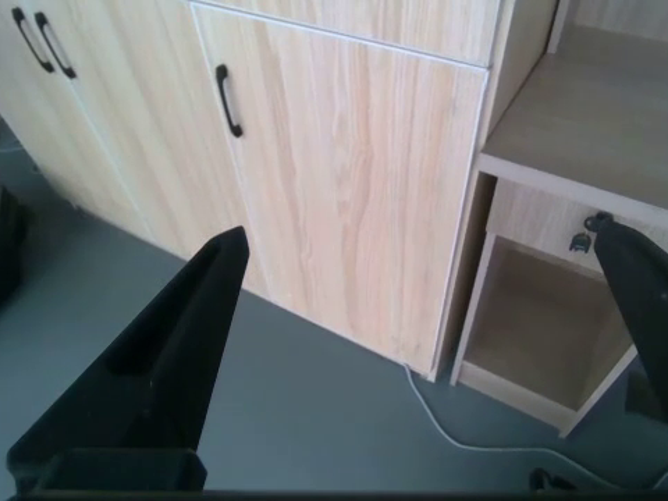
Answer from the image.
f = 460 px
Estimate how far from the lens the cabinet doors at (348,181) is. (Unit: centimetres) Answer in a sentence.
The range from the camera to the cabinet doors at (348,181) is 74.0 cm.
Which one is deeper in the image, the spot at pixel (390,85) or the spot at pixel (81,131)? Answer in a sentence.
In this photo, of the spot at pixel (81,131) and the spot at pixel (390,85), the more distant one is the spot at pixel (81,131).
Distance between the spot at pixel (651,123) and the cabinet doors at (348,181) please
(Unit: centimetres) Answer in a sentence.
Taking depth into account, the spot at pixel (651,123) and the cabinet doors at (348,181) are 45.2 cm apart.
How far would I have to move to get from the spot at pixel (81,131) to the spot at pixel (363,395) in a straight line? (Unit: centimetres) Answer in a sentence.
The distance separating the spot at pixel (81,131) and the spot at pixel (363,395) is roughly 91.8 cm.
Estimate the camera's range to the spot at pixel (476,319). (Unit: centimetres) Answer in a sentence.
The z-distance from the camera to the spot at pixel (476,319) is 90.4 cm.
